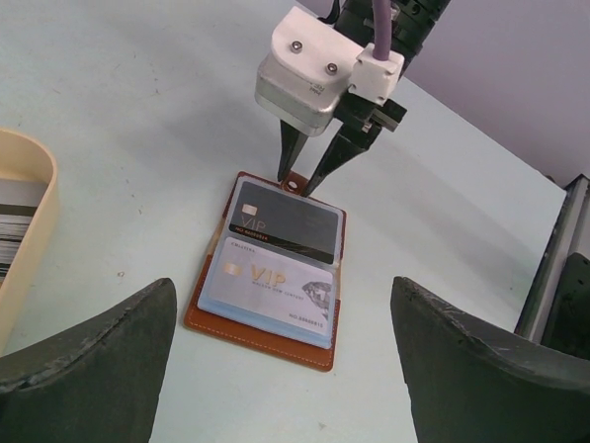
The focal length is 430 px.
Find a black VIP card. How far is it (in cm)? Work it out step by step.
Position in the image: (287, 223)
Edges: (232, 201), (339, 239)
Size in pixels = sqrt((339 - 232)^2 + (239 - 201)^2) = 114 px
True size ≈ 9.1 cm
Depth = focal length * true size / size in pixels = 430 * 9.1 / 114 = 34.3 cm
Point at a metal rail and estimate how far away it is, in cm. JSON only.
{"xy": [573, 245], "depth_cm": 49.3}
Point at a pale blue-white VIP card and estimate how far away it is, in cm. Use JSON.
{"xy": [272, 285], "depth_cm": 30.3}
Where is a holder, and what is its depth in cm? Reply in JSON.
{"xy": [262, 336], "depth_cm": 28.2}
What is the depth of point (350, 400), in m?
0.280
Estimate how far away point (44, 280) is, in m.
0.262
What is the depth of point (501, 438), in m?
0.074
